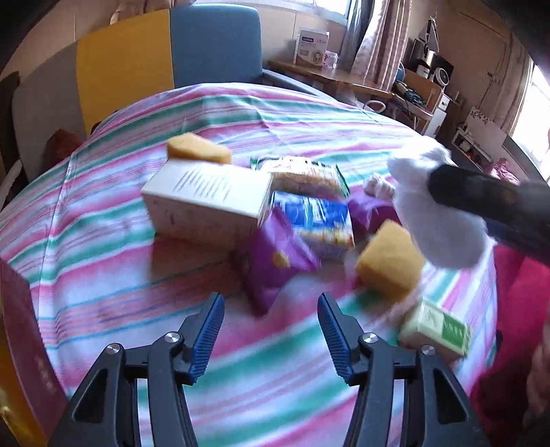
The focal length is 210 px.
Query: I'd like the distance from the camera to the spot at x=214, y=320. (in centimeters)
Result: ~9.6 centimeters.
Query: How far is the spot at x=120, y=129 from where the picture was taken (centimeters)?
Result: ~24.5 centimeters.
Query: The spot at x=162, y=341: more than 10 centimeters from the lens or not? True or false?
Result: False.
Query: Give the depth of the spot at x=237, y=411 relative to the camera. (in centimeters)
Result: ~10.2 centimeters.
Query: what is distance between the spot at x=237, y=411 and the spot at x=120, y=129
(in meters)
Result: ~0.392 meters.
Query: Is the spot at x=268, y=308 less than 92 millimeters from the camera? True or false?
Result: False.
